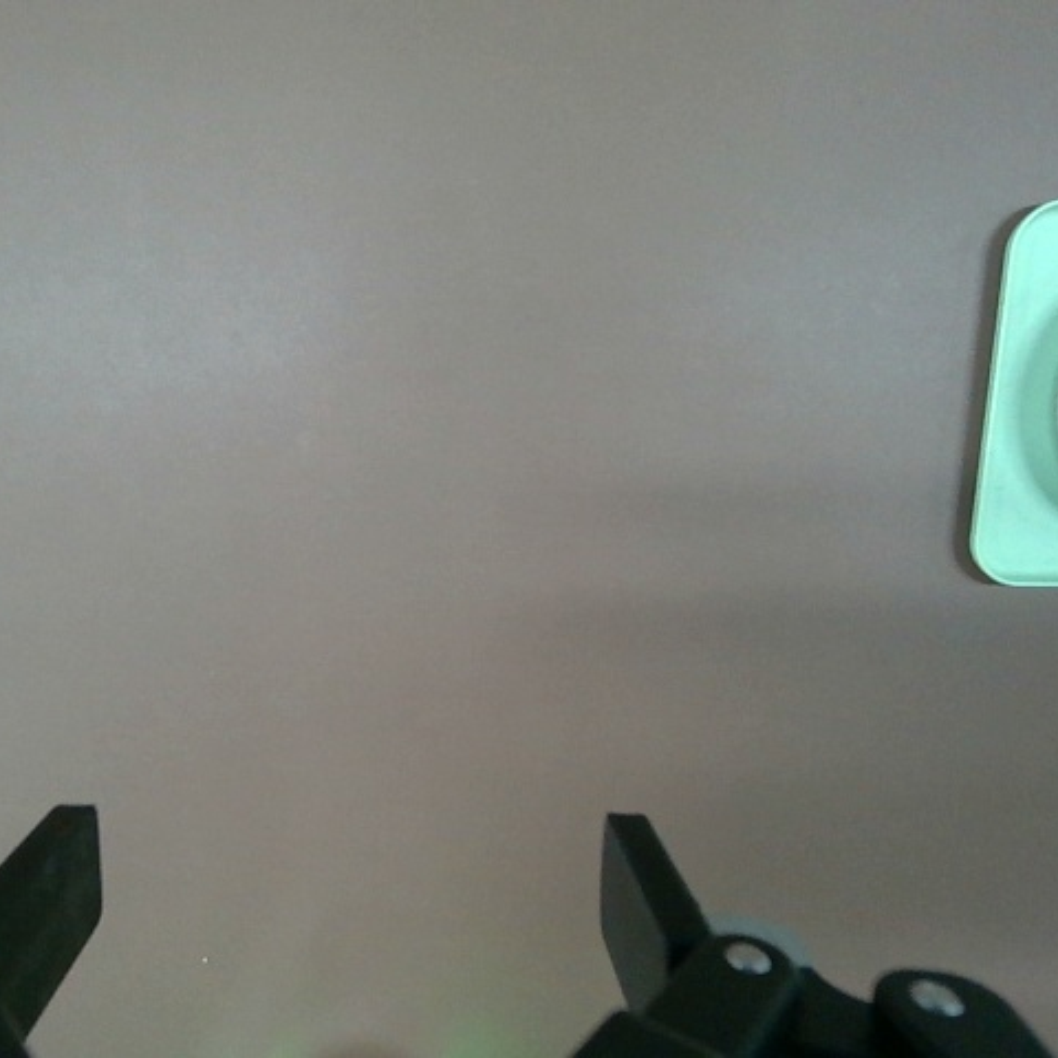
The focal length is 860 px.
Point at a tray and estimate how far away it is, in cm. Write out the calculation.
Position in the image: (1039, 530)
Edge pixels: (1037, 210), (1037, 585)
Apparent size = 585 − 210 = 375 px
Physical size ≈ 26.2 cm
Depth = focal length × physical size ÷ apparent size = 860 × 26.2 ÷ 375 = 60.1 cm
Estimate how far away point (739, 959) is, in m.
0.104
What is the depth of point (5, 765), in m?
0.674
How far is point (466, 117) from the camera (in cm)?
58.5
